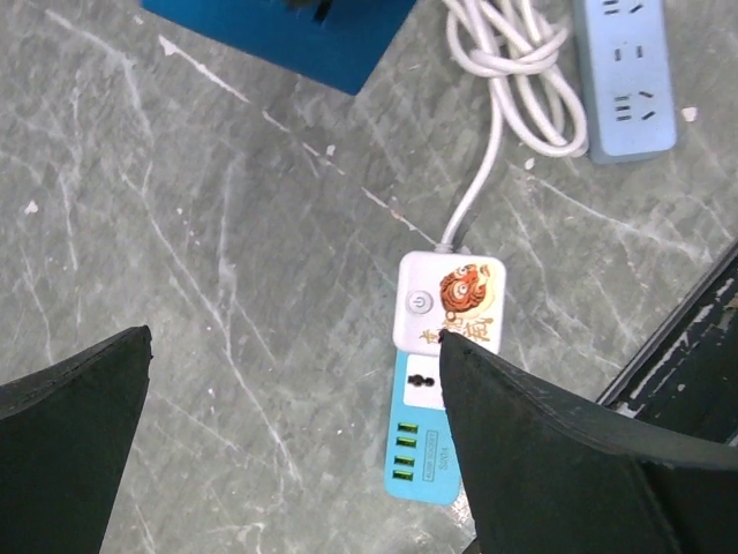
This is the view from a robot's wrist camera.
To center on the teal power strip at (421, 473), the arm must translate right.
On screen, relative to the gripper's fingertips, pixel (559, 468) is lower.
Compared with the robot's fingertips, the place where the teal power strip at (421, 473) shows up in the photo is lower.
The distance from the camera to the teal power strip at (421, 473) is 32.4 centimeters.
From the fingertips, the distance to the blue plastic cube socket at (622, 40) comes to 31.5 centimeters.
